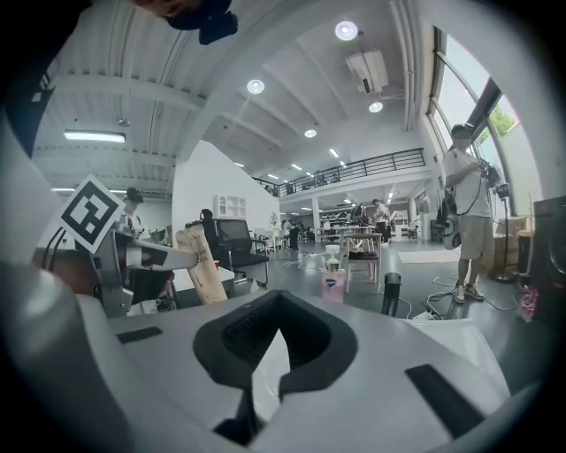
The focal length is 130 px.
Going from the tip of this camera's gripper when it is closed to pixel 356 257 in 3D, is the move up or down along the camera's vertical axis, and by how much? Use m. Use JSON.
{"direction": "down", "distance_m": 0.301}

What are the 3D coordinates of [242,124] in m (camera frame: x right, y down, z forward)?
(-1.728, -4.443, 4.940)

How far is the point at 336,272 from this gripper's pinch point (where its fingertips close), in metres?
0.299

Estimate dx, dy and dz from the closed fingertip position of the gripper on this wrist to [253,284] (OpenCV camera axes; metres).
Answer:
(-0.409, 0.799, 1.714)

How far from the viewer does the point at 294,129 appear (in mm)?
5541

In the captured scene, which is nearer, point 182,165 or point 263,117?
point 182,165

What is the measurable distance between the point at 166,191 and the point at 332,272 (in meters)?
5.670

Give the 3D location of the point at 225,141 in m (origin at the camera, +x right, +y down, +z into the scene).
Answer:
(-2.795, -4.200, 5.741)

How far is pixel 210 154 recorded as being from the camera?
11.271 feet

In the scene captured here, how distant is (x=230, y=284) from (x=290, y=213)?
21.833 feet

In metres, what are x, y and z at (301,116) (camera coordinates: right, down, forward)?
(0.832, -4.795, 4.902)

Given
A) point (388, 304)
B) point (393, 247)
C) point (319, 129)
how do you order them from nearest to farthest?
point (388, 304) < point (393, 247) < point (319, 129)

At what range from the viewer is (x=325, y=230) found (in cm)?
578.2

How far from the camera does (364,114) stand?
3.986m

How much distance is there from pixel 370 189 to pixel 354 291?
5011mm

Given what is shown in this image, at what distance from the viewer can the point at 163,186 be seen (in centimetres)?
362.1

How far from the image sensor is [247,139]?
19.466 ft

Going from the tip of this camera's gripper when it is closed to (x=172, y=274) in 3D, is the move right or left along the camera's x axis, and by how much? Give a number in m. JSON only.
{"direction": "left", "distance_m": 0.158}

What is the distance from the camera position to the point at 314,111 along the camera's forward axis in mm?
4464

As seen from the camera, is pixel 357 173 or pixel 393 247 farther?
pixel 357 173

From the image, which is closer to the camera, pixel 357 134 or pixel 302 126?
pixel 357 134

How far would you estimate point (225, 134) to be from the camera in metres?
5.347

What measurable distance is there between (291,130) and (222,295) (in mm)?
7372

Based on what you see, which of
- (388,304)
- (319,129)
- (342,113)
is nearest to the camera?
(388,304)

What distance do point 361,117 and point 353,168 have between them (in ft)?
7.490

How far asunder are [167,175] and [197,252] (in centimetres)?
467.9

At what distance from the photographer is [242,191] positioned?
4.237 m
